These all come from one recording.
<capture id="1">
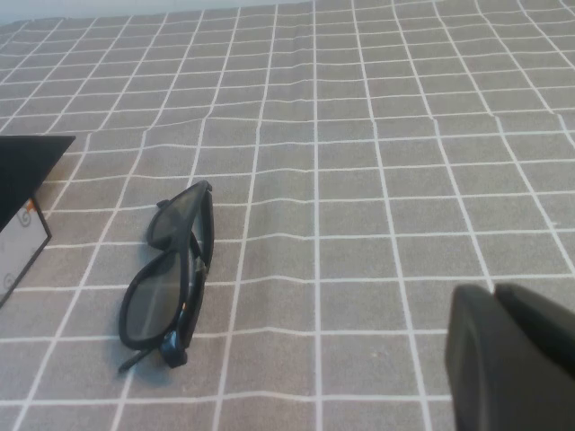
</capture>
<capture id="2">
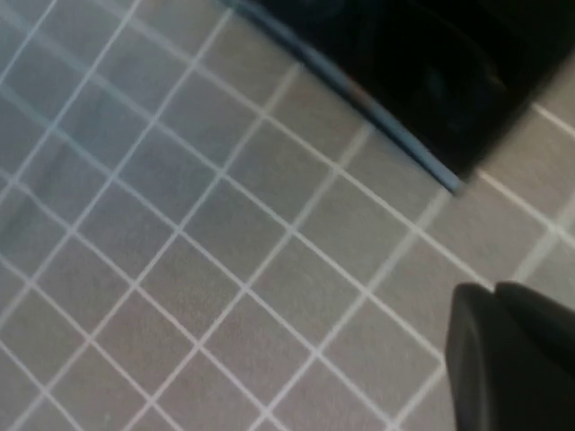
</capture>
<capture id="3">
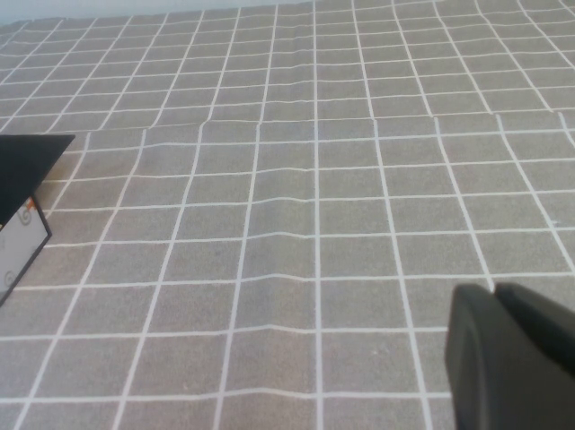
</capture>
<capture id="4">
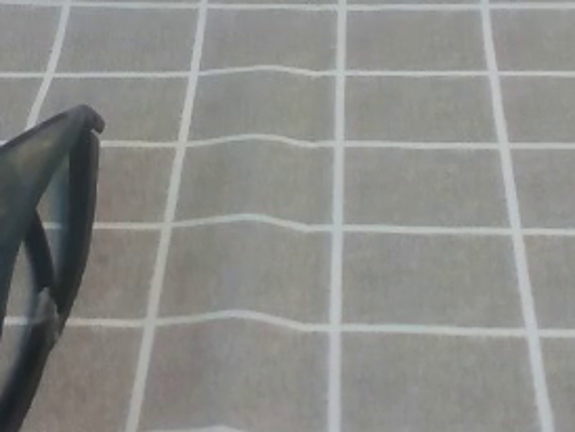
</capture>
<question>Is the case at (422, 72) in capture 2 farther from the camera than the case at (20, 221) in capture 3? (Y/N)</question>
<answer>N</answer>
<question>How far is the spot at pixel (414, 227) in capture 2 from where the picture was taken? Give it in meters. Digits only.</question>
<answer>0.27</answer>
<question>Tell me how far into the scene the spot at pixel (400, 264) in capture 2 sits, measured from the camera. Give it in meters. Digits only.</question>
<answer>0.27</answer>
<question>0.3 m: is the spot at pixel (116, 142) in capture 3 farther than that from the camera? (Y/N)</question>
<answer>Y</answer>
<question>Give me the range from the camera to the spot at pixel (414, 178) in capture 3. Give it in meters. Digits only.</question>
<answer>0.41</answer>
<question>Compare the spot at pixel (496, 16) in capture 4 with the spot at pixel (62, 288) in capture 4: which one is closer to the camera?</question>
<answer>spot at pixel (62, 288) in capture 4</answer>
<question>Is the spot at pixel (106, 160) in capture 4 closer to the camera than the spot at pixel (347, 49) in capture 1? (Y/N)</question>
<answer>Y</answer>
